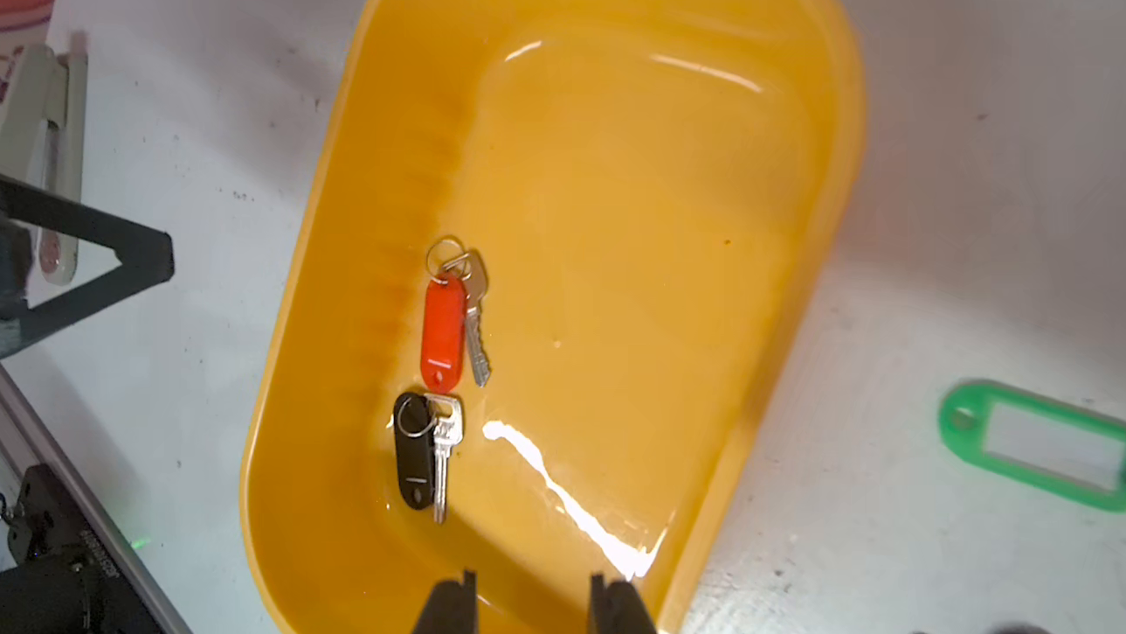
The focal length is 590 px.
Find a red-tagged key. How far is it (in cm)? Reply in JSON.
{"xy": [446, 295], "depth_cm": 25.2}
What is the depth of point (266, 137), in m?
0.323
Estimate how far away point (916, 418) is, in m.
0.179
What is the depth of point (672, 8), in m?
0.189
